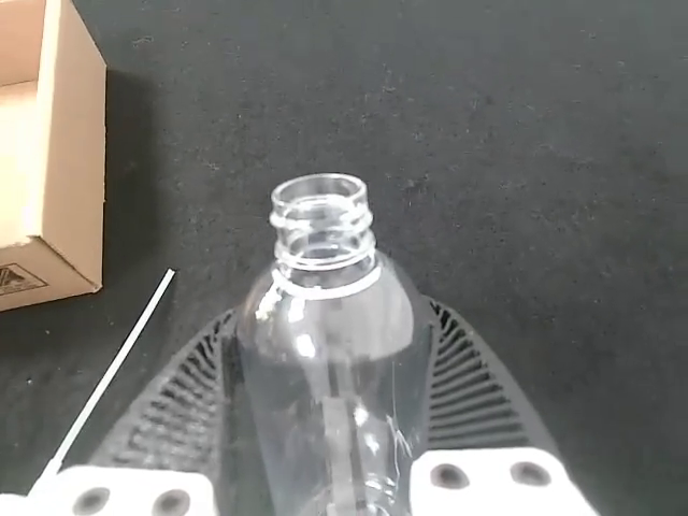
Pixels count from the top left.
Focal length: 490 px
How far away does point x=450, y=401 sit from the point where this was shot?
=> About 0.094 m.
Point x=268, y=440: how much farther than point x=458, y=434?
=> About 0.029 m.
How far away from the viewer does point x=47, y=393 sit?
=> About 0.206 m.
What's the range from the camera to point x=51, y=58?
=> About 0.216 m.
